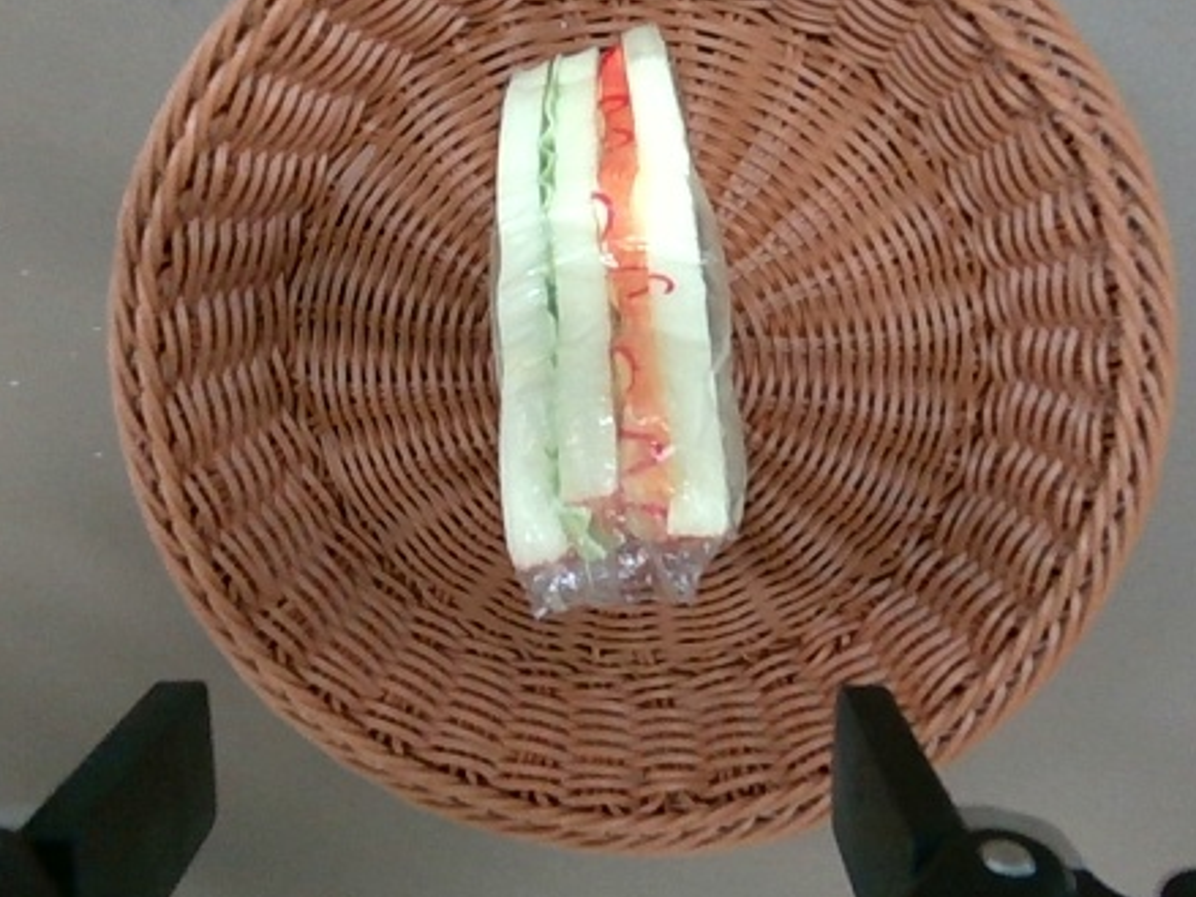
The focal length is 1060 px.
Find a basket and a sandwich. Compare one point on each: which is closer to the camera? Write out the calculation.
Basket: at (317, 189), depth ~ 32.4 cm
Sandwich: at (614, 301), depth ~ 23.9 cm
Comparison: 23.9 < 32.4
Closer: sandwich
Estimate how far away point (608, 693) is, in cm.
35.1
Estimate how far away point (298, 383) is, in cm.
33.9
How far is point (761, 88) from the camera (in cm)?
31.0
